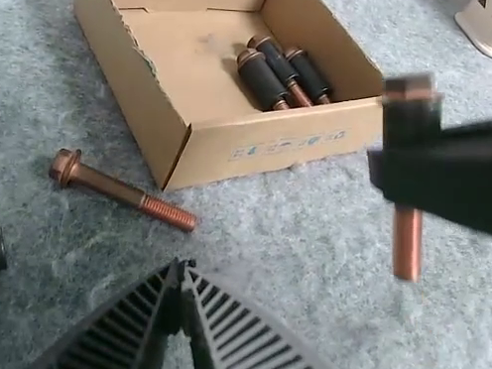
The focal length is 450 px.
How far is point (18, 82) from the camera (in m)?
0.244
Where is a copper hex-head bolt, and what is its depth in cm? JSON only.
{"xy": [66, 171], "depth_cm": 20.8}
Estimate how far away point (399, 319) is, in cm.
23.6
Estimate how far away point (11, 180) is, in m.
0.211
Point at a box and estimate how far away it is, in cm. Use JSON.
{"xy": [166, 29], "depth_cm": 31.1}
